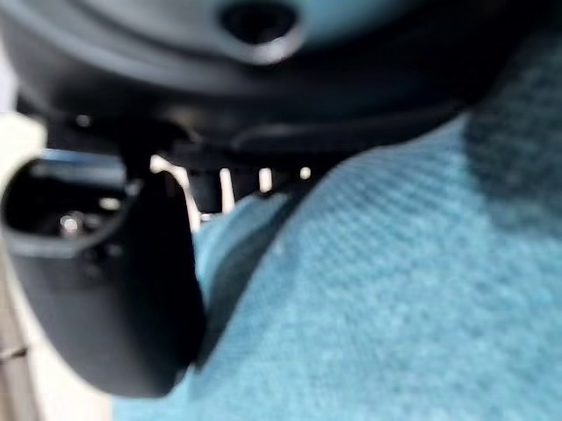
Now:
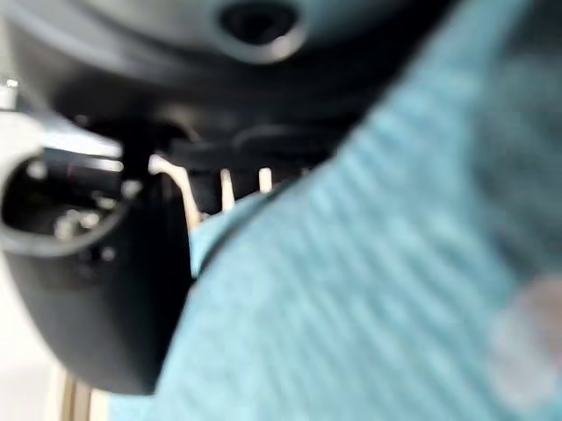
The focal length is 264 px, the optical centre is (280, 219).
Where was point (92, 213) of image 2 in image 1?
moved
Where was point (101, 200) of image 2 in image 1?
moved
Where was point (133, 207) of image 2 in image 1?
on the gripper
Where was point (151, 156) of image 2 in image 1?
on the gripper
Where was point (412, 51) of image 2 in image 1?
moved
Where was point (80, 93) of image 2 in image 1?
on the gripper
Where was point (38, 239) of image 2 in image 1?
moved
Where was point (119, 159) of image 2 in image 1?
moved
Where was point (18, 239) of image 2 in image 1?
moved
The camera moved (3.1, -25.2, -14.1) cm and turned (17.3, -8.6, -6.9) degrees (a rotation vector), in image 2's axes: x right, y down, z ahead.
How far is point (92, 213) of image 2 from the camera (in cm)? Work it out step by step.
Match in image 1: it moved, so can't triangulate
Depth: about 6.6 cm
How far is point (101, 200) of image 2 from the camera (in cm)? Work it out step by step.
Match in image 1: it moved, so can't triangulate
Depth: about 6.7 cm
